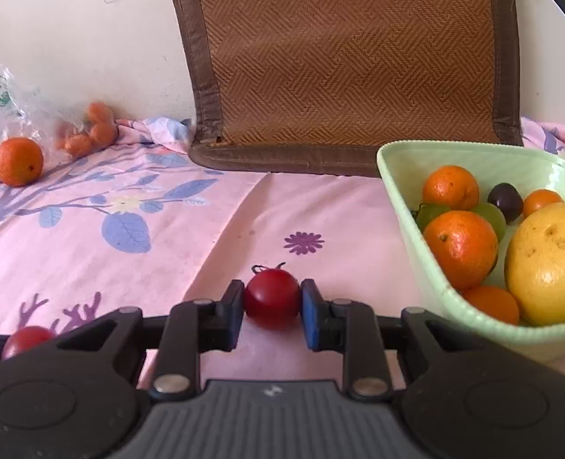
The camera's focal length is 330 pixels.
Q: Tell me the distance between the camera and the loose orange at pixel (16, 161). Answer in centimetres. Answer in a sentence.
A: The distance from the camera to the loose orange at pixel (16, 161) is 30.3 centimetres.
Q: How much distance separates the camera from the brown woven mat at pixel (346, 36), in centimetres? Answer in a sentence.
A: The brown woven mat at pixel (346, 36) is at a depth of 30.5 centimetres.
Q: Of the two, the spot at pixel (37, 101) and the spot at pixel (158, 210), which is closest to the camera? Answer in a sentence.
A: For the spot at pixel (37, 101) versus the spot at pixel (158, 210), closer to the camera is the spot at pixel (158, 210).
